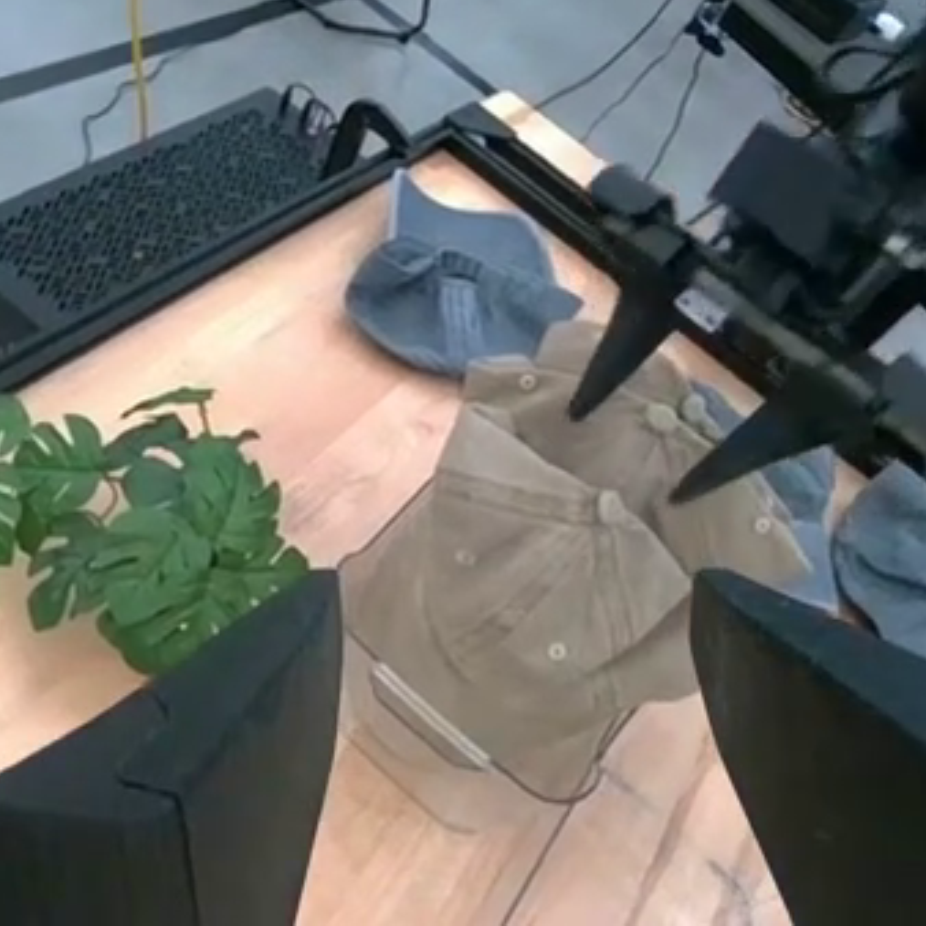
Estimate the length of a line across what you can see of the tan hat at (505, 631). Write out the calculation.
Physical span ~ 13.7 cm
Edges: (437, 710), (621, 499)
Span in pixels = sqrt((621 - 437)**2 + (710 - 499)**2) = 280 px
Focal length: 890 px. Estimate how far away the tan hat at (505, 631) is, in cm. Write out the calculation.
Distance = focal length * physical span / span in pixels = 890 * 13.7 / 280 = 43.5 cm
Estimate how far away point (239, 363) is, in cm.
65.0
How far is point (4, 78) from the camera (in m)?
2.092
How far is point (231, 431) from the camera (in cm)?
61.5
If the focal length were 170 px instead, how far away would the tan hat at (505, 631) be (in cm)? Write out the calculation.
Distance = focal length * physical span / span in pixels = 170 * 13.7 / 280 = 8.3 cm
